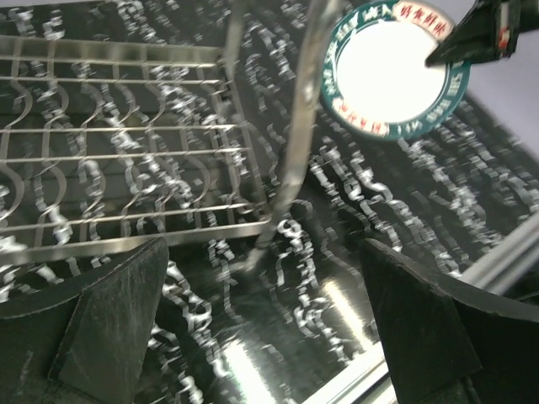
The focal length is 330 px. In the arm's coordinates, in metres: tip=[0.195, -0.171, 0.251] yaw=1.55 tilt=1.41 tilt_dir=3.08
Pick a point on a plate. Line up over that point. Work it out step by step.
Plate: at (392, 71)
Where the gripper would land: (215, 335)
Error right in the picture: about 0.208 m
Error up in the picture: about 0.348 m
Picture right, in the arm's axes = (cos(yaw), sin(yaw)) = (cos(1.55), sin(1.55)) = (0.021, 1.000)
Picture up, in the arm's axes = (-sin(yaw), cos(yaw)) = (-1.000, 0.021)
Move = error right * picture right + error up * picture up = 0.208 * (0.021, 1.000) + 0.348 * (-1.000, 0.021) = (-0.344, 0.215) m
Goal = tip + move = (0.195, -0.171) + (-0.344, 0.215) = (-0.149, 0.044) m
Length of the move = sqrt((-0.344)^2 + 0.215^2) = 0.406 m
Lined up to begin with (within 0.02 m)? 0.406 >= 0.02, so no
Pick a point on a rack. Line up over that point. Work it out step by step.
Rack: at (126, 143)
Where the gripper would land: (215, 335)
Error right in the picture: about -0.144 m
Error up in the picture: about 0.240 m
Picture right, in the arm's axes = (cos(yaw), sin(yaw)) = (cos(1.55), sin(1.55)) = (0.021, 1.000)
Picture up, in the arm's axes = (-sin(yaw), cos(yaw)) = (-1.000, 0.021)
Move = error right * picture right + error up * picture up = -0.144 * (0.021, 1.000) + 0.240 * (-1.000, 0.021) = (-0.243, -0.139) m
Goal = tip + move = (0.195, -0.171) + (-0.243, -0.139) = (-0.048, -0.310) m
Length of the move = sqrt((-0.243)^2 + (-0.139)^2) = 0.280 m
Lined up to begin with (within 0.02 m)? 0.280 >= 0.02, so no
